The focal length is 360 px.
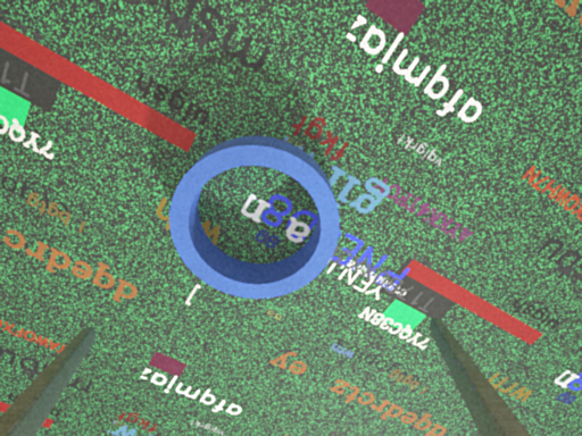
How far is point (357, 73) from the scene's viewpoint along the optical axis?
19.5 cm

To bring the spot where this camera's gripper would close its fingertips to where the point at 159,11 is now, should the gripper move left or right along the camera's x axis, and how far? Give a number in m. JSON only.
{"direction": "left", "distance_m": 0.057}

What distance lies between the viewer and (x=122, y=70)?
0.19 meters

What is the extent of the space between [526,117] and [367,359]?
0.20 metres

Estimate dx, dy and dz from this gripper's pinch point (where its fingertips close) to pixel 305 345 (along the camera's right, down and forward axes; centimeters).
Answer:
(2.0, 6.2, 15.9)

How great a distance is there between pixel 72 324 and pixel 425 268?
25.8cm

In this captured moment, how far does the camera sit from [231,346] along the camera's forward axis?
0.28 m

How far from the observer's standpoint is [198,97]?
7.87 inches

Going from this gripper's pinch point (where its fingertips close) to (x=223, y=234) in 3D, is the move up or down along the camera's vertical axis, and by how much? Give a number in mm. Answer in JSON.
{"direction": "up", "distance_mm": 25}

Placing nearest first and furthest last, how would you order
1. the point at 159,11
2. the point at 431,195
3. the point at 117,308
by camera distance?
the point at 159,11
the point at 431,195
the point at 117,308

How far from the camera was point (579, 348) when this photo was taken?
0.28 m

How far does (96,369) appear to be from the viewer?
0.934 feet

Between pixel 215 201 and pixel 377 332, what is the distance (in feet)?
0.51

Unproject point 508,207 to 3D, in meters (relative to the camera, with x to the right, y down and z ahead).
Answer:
(0.138, -0.007, 0.228)

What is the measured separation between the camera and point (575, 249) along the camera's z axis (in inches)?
9.46

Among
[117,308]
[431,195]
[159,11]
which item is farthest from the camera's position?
[117,308]

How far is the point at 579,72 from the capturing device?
195 millimetres

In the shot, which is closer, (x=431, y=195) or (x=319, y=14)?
(x=319, y=14)

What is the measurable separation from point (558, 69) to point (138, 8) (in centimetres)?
22.4

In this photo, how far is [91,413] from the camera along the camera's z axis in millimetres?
306

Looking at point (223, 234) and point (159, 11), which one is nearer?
point (159, 11)

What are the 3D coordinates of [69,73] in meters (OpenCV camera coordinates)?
(-0.120, -0.078, 0.195)

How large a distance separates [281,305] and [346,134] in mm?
129

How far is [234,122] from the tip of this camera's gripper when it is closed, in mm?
129

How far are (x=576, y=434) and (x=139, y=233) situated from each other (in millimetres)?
403

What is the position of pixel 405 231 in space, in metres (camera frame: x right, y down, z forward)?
(0.074, 0.009, 0.234)
